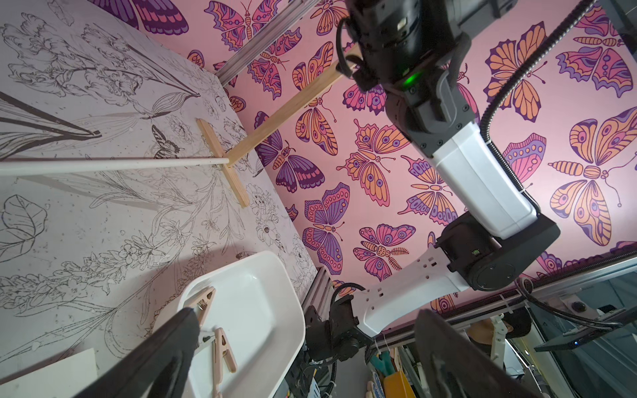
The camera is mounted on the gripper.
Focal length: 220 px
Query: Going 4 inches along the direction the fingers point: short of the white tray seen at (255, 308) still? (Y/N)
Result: Y
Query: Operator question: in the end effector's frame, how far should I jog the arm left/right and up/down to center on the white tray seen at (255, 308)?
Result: left: 3.8 inches; down: 10.8 inches
